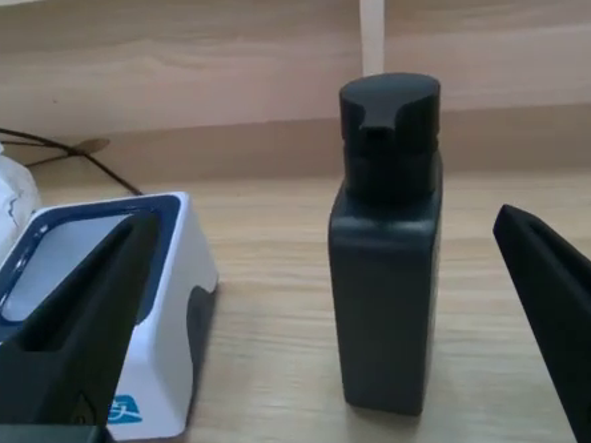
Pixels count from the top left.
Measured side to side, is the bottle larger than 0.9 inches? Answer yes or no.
yes
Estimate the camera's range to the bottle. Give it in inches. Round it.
around 6 inches
